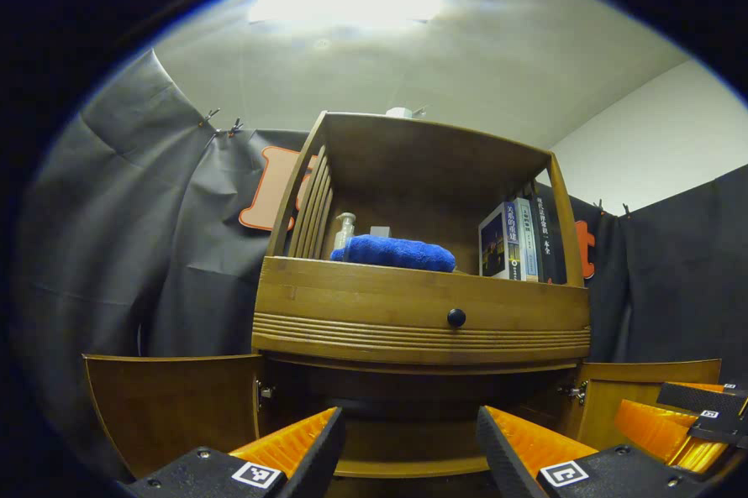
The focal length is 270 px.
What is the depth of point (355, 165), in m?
0.711
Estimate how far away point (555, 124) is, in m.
1.565
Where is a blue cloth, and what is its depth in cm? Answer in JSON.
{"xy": [373, 249], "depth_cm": 41.5}
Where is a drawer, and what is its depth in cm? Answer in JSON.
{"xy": [358, 312], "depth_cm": 34.9}
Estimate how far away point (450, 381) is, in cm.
67.2
